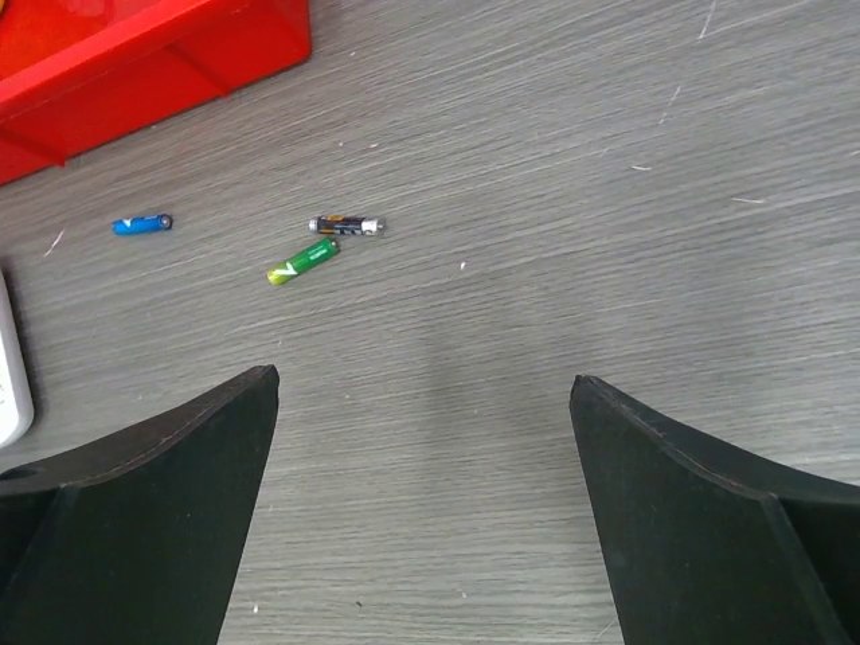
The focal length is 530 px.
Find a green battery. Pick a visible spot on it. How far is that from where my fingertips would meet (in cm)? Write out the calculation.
Where the fingertips would meet: pixel (422, 385), depth ≈ 14.9 cm
Green battery: pixel (324, 249), depth ≈ 28.5 cm
Ahead = object depth - fingertip depth = 28.5 - 14.9 = 13.6 cm
Right of the fingertips ≈ -5.6 cm
Down from the fingertips ≈ -5.7 cm
Total distance = √(ahead² + right² + down²) = √(13.6² + (-5.6)² + (-5.7)²) = 15.8 cm
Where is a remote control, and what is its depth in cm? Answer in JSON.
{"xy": [16, 402], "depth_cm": 33.4}
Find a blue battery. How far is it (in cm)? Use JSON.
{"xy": [156, 222], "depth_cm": 33.2}
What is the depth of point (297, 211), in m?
0.306
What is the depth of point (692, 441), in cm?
9.5
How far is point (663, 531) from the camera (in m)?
0.092
